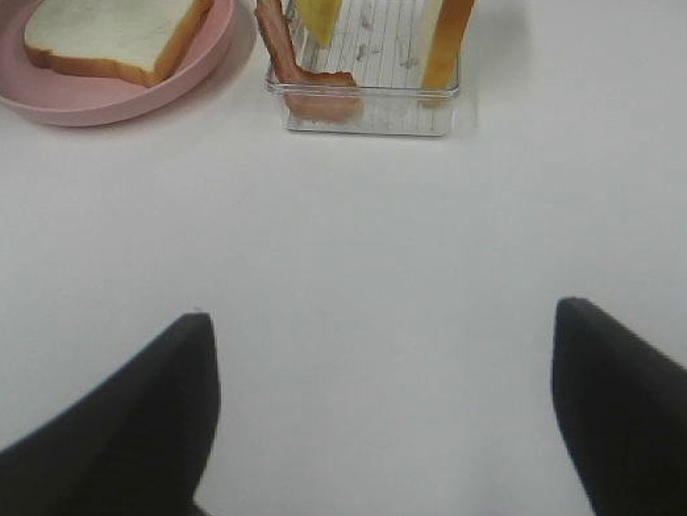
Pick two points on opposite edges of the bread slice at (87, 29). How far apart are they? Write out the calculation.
True size ≈ 12.9 cm
Opposite edges: (26, 25), (191, 37)
Apparent size = √((191 − 26)² + (37 − 25)²) = 165 px
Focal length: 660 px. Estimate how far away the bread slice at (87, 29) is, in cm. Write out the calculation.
Depth = focal length × true size / apparent size = 660 × 12.9 / 165 = 51.6 cm
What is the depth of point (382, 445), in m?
0.339
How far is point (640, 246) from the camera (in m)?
0.410
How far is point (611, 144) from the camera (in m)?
0.465
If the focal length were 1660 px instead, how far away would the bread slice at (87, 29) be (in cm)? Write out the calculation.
Depth = focal length × true size / apparent size = 1660 × 12.9 / 165 = 129.8 cm
